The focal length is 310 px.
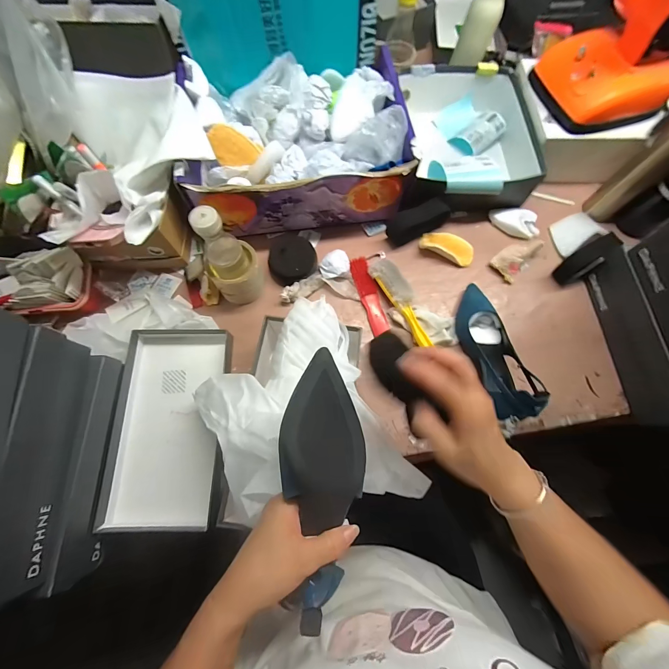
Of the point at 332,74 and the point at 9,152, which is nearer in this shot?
the point at 9,152

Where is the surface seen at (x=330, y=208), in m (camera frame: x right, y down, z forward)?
(-0.008, -0.237, 0.578)

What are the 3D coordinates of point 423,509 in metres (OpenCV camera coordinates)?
(0.133, 0.261, 0.459)

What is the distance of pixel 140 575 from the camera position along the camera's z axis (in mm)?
1100

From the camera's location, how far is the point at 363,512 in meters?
0.471

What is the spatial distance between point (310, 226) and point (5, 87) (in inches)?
20.34

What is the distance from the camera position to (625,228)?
621 millimetres

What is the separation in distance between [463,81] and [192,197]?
630 millimetres

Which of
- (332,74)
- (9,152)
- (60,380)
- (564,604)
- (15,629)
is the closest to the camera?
(564,604)

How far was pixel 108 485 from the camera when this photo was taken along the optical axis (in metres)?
0.458

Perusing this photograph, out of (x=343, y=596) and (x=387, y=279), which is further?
(x=387, y=279)

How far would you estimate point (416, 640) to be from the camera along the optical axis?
0.246 m

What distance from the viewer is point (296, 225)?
61.9cm

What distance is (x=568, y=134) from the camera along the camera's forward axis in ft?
1.883

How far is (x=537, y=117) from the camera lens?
0.593 metres

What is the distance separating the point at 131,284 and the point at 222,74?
0.464 meters

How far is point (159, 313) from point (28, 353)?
198 mm

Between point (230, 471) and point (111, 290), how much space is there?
44.2cm

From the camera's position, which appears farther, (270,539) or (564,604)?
(564,604)

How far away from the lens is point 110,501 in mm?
471

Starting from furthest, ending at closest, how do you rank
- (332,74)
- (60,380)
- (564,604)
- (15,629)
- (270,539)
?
(15,629), (332,74), (60,380), (564,604), (270,539)

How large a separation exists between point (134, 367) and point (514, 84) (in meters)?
0.944

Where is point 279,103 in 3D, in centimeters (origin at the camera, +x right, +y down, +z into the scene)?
(-10.3, -43.8, 58.3)
